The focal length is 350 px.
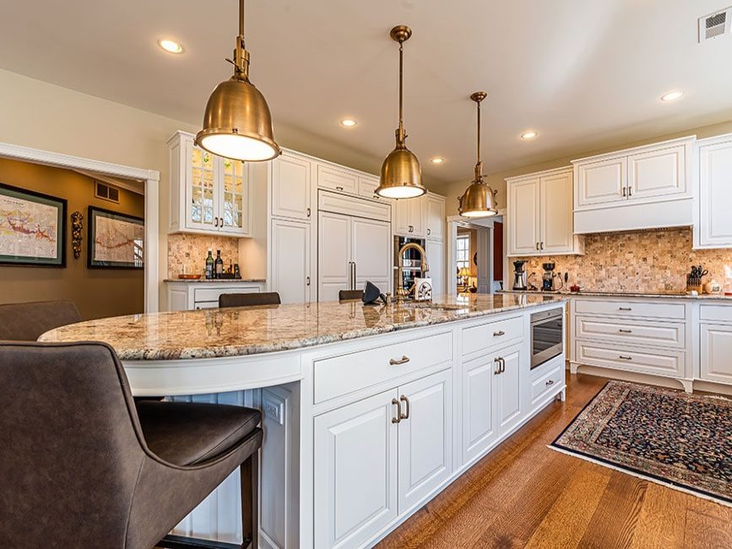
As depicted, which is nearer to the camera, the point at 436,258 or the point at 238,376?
the point at 238,376

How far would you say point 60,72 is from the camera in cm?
286

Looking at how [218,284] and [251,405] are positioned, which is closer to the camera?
[251,405]

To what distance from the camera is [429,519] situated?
5.21 ft

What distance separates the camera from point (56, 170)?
4107mm

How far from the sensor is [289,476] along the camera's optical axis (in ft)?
3.79

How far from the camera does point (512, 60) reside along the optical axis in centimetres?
259

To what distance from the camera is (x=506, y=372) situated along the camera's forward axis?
219cm

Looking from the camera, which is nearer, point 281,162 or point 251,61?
point 251,61

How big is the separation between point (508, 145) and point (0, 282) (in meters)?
5.65

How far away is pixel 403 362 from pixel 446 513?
79 cm

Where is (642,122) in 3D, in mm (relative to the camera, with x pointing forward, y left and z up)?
(3595, -2869, 1580)

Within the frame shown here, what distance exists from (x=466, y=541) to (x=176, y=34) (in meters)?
3.29

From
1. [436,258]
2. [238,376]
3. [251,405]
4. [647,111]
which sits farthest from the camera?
[436,258]

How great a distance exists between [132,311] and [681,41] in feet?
21.2

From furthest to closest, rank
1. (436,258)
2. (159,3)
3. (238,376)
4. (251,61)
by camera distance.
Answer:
(436,258), (251,61), (159,3), (238,376)

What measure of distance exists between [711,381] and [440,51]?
374 centimetres

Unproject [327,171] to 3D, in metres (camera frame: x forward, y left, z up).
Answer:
(4.14, 0.45, 1.21)

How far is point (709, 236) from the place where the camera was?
337 cm

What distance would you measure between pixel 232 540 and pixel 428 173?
522 centimetres

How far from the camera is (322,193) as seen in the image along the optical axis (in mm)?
4093

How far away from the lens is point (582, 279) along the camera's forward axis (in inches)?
176

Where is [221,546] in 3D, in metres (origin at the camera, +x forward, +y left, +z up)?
(1.12, 0.45, -0.85)
